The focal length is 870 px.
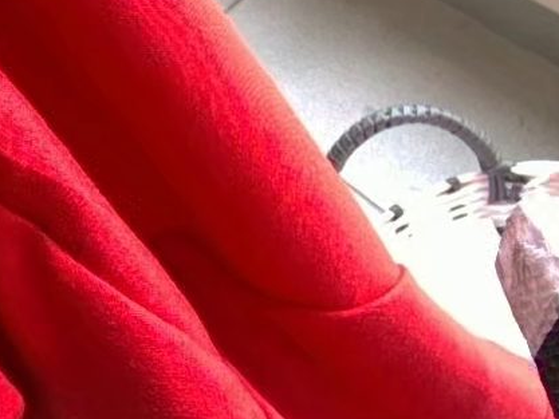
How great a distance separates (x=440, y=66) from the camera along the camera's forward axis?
3.422 ft

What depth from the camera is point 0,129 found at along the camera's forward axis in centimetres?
10.8

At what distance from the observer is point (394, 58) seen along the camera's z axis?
1.06m

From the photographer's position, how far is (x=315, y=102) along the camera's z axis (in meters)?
1.06

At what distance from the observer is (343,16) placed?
3.643ft

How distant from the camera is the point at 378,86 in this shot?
3.437 ft

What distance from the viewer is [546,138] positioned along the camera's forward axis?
3.172ft

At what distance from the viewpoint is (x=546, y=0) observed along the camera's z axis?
94.3 cm
